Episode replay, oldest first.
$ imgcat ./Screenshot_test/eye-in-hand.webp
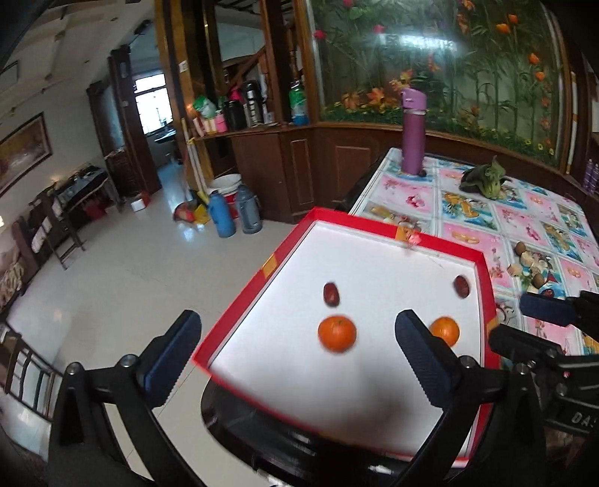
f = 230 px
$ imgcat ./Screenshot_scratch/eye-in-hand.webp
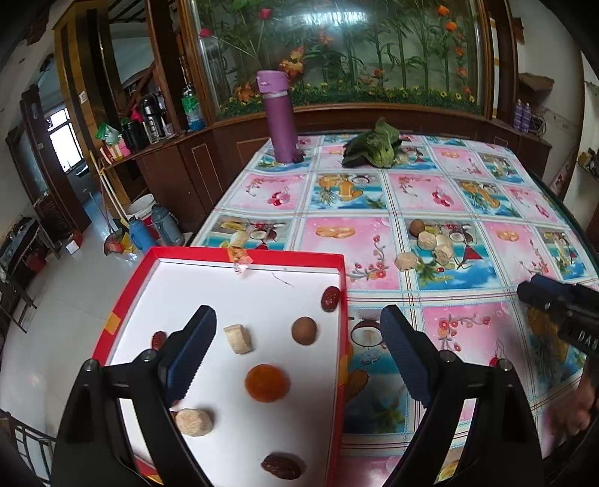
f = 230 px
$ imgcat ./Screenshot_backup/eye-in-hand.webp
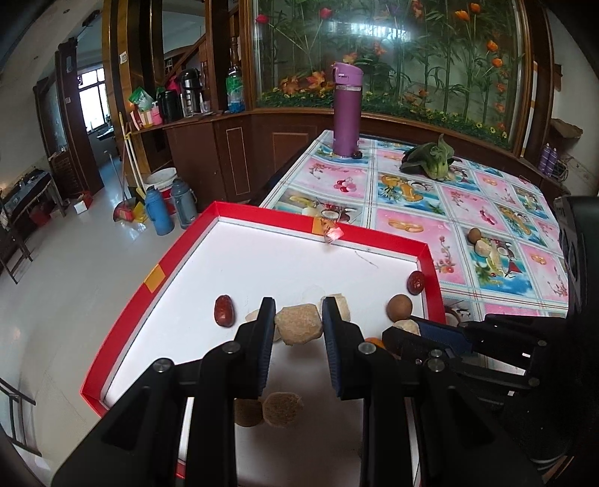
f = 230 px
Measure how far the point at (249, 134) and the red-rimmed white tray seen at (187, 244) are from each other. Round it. about 52 in
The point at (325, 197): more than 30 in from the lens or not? no
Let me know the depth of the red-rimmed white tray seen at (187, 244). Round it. about 9 in
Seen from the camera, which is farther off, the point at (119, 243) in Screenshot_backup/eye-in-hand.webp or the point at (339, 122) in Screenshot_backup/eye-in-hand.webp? the point at (119, 243) in Screenshot_backup/eye-in-hand.webp
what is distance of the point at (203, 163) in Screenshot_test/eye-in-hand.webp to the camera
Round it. about 72 in
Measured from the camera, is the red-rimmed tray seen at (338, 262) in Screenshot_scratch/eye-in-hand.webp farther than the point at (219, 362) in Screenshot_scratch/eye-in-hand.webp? yes
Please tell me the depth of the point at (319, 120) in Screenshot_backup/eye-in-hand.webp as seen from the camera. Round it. about 46 in
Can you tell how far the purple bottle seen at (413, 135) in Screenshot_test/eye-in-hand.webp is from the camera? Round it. about 18 in
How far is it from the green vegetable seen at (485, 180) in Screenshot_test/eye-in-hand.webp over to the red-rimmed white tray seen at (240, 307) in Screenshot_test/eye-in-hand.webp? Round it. about 22 in
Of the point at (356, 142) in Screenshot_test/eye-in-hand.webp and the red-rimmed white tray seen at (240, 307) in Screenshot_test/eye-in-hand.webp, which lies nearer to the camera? the red-rimmed white tray seen at (240, 307) in Screenshot_test/eye-in-hand.webp
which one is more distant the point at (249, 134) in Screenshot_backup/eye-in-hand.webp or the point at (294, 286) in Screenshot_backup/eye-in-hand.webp the point at (249, 134) in Screenshot_backup/eye-in-hand.webp
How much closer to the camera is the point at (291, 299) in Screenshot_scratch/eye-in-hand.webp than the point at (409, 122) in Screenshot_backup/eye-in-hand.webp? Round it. 31 in
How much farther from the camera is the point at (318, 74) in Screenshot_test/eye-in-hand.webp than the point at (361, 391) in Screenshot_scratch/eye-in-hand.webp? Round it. 39 in
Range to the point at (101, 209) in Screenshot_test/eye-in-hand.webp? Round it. about 104 in
